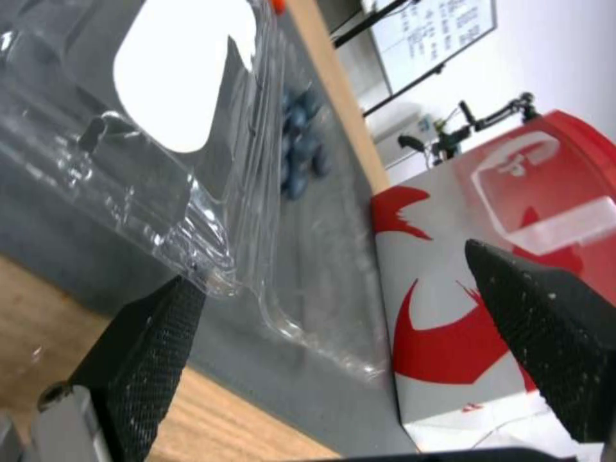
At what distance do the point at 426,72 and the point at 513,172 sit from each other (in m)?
2.519

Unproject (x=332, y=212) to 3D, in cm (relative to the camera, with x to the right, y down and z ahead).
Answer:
(2.8, -1.7, 34.8)

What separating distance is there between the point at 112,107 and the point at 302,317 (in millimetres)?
150

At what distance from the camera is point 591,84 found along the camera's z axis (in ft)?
8.814

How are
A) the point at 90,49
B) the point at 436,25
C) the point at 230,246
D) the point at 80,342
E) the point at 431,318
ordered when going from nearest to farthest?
the point at 80,342
the point at 90,49
the point at 230,246
the point at 431,318
the point at 436,25

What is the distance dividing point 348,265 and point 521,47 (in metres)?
3.054

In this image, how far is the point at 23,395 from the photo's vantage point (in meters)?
0.081

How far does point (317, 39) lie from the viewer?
1.821ft

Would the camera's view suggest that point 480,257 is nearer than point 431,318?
Yes

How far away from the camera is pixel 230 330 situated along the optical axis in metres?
0.155

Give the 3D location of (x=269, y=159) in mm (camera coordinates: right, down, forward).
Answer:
(-28, -41, 233)

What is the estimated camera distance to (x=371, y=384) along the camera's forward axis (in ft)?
1.042

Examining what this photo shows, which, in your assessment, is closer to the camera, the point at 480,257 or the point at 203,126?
the point at 480,257

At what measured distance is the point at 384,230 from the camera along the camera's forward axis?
0.493 meters

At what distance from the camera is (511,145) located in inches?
15.69

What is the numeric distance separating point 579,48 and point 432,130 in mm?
1202

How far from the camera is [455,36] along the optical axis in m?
2.433

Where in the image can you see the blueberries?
[300,150]
